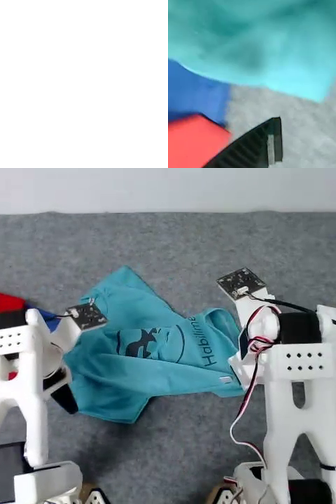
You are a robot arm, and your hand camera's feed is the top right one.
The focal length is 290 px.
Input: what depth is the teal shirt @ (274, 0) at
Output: 15.2 cm
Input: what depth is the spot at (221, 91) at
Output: 17.5 cm
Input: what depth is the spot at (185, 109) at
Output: 17.9 cm
